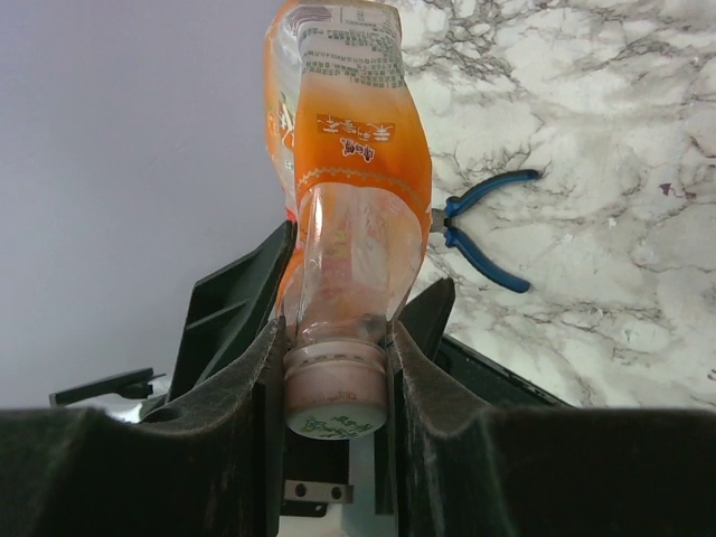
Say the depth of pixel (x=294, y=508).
21.6cm

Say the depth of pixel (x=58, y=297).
61.0cm

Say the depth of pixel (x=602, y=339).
37.8cm

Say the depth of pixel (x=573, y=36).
35.9cm

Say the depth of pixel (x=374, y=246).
14.7cm

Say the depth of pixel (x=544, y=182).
40.1cm

